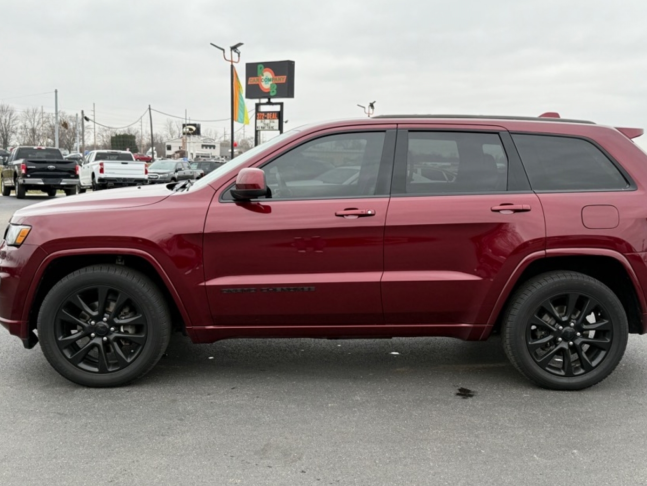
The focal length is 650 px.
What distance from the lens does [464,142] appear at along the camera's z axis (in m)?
4.28

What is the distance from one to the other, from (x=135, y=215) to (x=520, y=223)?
7.95ft

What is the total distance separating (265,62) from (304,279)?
138 feet

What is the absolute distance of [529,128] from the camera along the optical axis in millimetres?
4311

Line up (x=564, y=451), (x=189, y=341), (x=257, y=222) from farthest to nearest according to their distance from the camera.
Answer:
(x=189, y=341) → (x=257, y=222) → (x=564, y=451)

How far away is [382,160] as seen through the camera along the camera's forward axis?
4.21 meters

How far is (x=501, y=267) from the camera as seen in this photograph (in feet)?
13.4

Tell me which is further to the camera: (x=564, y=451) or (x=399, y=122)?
(x=399, y=122)

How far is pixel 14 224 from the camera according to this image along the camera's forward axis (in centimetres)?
429

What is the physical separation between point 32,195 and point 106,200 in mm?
24862

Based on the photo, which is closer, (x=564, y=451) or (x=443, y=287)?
(x=564, y=451)

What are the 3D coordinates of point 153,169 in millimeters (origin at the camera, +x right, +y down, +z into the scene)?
(-9029, -3875, 34628)

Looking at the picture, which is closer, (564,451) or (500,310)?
(564,451)

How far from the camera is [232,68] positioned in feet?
111

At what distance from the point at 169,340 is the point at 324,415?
5.43 ft

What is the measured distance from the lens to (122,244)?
4065 millimetres

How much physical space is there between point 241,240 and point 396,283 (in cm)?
101

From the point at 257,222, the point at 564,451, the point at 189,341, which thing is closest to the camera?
the point at 564,451

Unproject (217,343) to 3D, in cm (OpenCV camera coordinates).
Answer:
(-87, 82, 533)

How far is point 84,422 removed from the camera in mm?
3719

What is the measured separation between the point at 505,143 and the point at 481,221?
2.00 feet

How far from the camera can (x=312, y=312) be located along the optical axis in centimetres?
413

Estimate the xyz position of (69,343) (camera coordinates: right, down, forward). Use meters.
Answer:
(-1.63, 0.64, 4.21)
